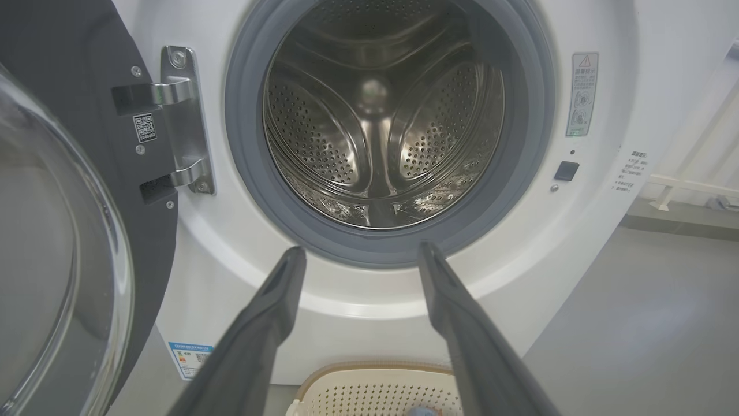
Find the depth of the spot at (234, 280). Give it in metres. Leave out the unit.
0.335

What's the distance to the spot at (364, 159) from the camera position, in metres? Leave out the unit.
0.624

Kindly provide the distance between the spot at (660, 16) and the spot at (156, 314). Give it in metres. Leave out the unit.
0.508

